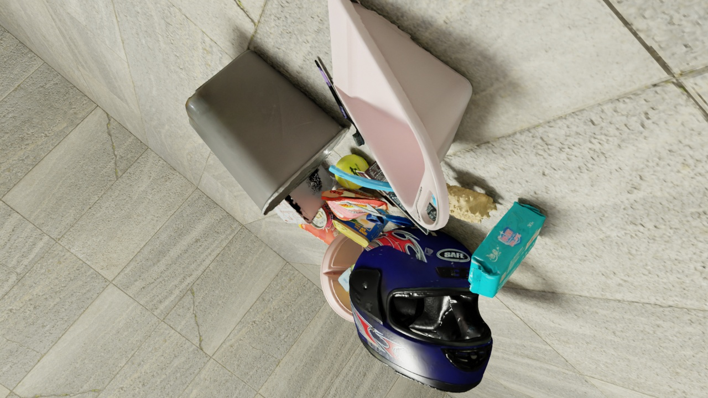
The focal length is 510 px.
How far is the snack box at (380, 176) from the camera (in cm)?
85.4
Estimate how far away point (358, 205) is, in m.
0.964
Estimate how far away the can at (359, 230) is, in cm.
112.8
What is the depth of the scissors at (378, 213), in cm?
90.2
